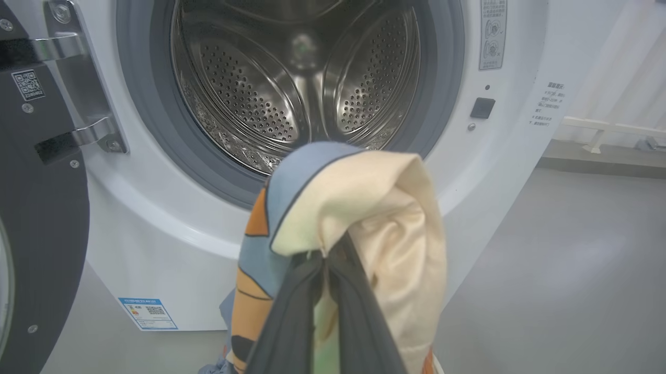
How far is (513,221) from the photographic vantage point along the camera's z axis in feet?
2.815

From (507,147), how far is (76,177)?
0.440 meters

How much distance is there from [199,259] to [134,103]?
0.215 meters

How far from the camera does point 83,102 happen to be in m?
0.226

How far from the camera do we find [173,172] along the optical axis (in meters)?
0.293

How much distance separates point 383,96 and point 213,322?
592 mm

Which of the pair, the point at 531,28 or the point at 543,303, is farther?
the point at 543,303

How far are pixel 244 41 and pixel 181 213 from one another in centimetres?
38.4

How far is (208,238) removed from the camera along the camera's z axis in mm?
348

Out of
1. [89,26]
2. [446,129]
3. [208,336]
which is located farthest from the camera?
[208,336]

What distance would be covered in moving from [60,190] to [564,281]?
39.32 inches

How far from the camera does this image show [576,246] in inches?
30.99

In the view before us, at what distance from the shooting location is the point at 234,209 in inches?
13.12

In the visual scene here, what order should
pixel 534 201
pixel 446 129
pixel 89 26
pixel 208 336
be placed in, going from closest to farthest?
1. pixel 89 26
2. pixel 446 129
3. pixel 208 336
4. pixel 534 201

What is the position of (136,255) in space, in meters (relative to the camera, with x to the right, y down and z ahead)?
(-0.264, 0.092, 0.338)

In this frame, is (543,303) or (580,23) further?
(543,303)

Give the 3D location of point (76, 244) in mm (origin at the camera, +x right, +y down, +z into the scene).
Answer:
(-244, 55, 233)

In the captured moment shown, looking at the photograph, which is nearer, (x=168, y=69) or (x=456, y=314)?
(x=168, y=69)

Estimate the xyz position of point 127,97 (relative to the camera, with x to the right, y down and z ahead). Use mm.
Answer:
(-198, -86, 239)

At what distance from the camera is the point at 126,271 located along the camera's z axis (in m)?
0.355

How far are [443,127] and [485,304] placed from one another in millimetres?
510

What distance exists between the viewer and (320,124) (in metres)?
0.632

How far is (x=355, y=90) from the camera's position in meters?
0.605
